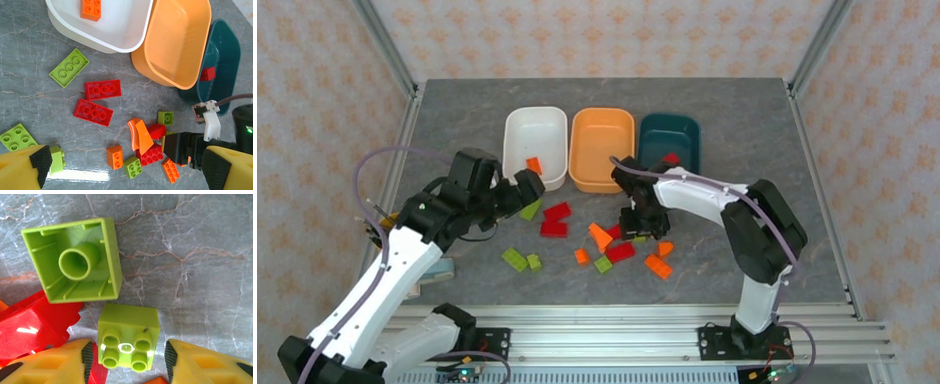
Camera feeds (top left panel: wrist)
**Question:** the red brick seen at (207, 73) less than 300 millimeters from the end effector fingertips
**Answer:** No.

